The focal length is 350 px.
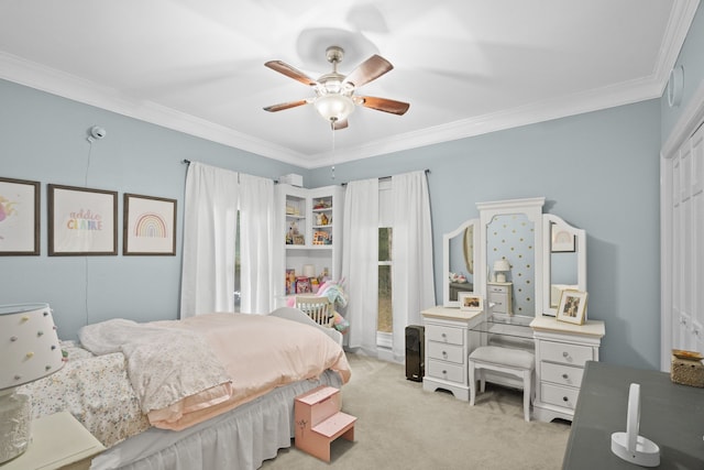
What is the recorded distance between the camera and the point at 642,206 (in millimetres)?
2900

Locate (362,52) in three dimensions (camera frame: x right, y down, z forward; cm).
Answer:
(7, -126, 239)

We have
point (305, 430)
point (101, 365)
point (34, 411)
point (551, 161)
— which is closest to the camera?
point (34, 411)

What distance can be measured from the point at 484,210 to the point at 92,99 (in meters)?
3.71

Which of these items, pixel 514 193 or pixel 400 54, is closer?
pixel 400 54

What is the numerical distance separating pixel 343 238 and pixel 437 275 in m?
1.42

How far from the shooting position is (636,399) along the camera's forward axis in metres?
0.89

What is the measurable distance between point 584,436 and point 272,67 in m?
2.17

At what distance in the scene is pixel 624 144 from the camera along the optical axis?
2.97 m

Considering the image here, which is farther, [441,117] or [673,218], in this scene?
[441,117]

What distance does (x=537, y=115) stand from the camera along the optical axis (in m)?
3.33

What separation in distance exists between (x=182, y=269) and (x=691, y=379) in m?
3.77

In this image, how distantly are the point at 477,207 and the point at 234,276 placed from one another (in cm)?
282

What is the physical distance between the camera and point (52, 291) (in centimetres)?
271

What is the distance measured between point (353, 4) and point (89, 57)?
78.2 inches

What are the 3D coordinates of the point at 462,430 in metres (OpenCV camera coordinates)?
(0.85, 1.51, 2.66)

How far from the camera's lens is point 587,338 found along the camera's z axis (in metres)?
2.65

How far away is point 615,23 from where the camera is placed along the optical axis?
6.93 feet

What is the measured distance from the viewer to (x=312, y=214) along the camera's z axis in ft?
16.5

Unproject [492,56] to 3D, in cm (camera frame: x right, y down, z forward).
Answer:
(100, -127, 246)

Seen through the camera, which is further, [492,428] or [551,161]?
[551,161]

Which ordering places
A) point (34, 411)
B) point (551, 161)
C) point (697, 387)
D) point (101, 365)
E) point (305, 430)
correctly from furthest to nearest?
point (551, 161) → point (305, 430) → point (101, 365) → point (34, 411) → point (697, 387)

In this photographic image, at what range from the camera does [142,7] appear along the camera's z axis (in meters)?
1.98
